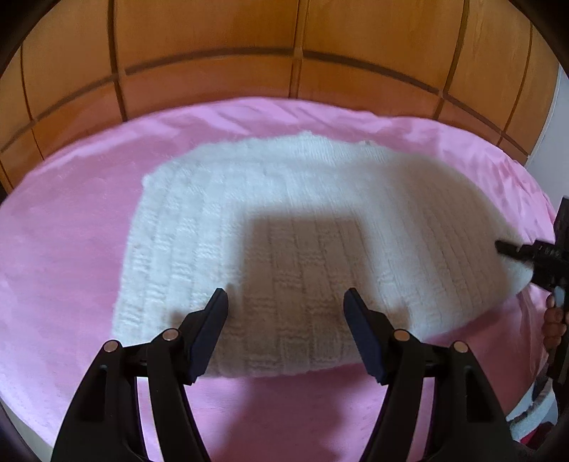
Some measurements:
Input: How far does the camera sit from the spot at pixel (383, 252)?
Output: 15.1cm.
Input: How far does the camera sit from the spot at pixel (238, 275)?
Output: 13.1cm.
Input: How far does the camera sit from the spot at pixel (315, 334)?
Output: 11.5cm.
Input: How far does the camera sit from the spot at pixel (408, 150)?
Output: 35.0cm.
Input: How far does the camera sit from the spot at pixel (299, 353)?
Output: 10.9cm.
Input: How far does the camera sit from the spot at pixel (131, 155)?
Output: 26.8cm.
